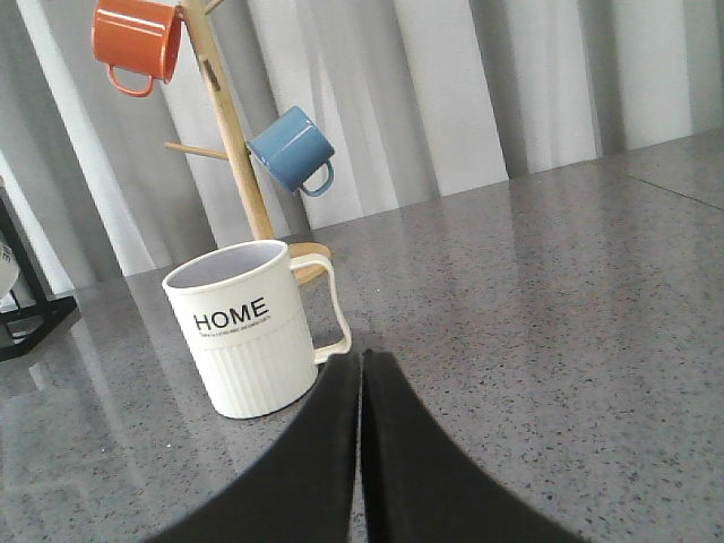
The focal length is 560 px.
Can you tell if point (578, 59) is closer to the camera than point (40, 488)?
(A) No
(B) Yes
A
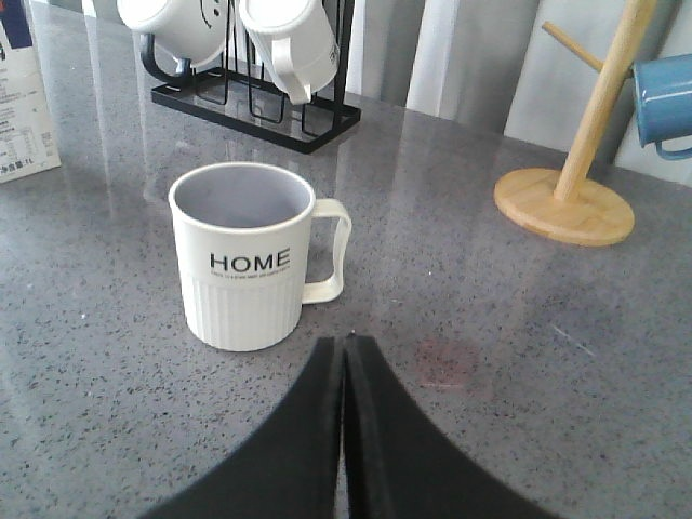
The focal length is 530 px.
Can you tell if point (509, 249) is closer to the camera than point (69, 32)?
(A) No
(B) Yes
B
